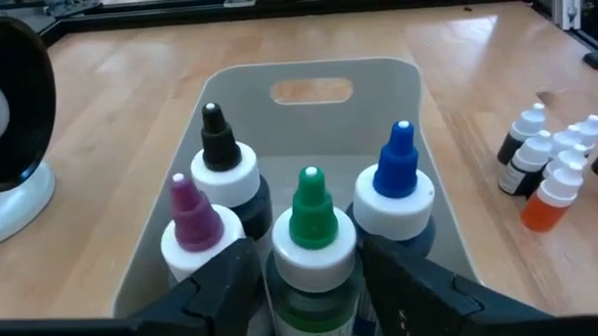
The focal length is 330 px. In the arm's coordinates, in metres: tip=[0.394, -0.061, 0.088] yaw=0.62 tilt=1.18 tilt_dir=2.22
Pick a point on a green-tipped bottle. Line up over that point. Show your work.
Green-tipped bottle: pixel (311, 239)
Where the gripper would land: (306, 244)
Error right in the picture ≈ 0.001 m
Error up in the picture ≈ -0.006 m
Picture right, in the arm's axes = (cos(yaw), sin(yaw)) = (cos(0.62), sin(0.62)) = (0.814, 0.581)
Picture up, in the arm's axes = (-sin(yaw), cos(yaw)) = (-0.581, 0.814)
Move = error right * picture right + error up * picture up = 0.001 * (0.814, 0.581) + (-0.006) * (-0.581, 0.814) = (0.004, -0.004) m
New position = tip + move = (0.394, -0.061) + (0.004, -0.004) = (0.398, -0.065) m
Distance to move = sqrt(0.004^2 + (-0.004)^2) = 0.006 m
Already lined up (within 0.02 m)? 0.006 < 0.02, so yes
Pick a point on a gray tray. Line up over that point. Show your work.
Gray tray: pixel (314, 75)
Where the gripper would land: (306, 244)
Error right in the picture ≈ 0.016 m
Error up in the picture ≈ 0.155 m
Picture right, in the arm's axes = (cos(yaw), sin(yaw)) = (cos(0.62), sin(0.62)) = (0.814, 0.581)
Picture up, in the arm's axes = (-sin(yaw), cos(yaw)) = (-0.581, 0.814)
Move = error right * picture right + error up * picture up = 0.016 * (0.814, 0.581) + 0.155 * (-0.581, 0.814) = (-0.077, 0.135) m
New position = tip + move = (0.394, -0.061) + (-0.077, 0.135) = (0.317, 0.074) m
Distance to move = sqrt((-0.077)^2 + 0.135^2) = 0.155 m
Already lined up (within 0.02 m)? 0.155 >= 0.02, so no
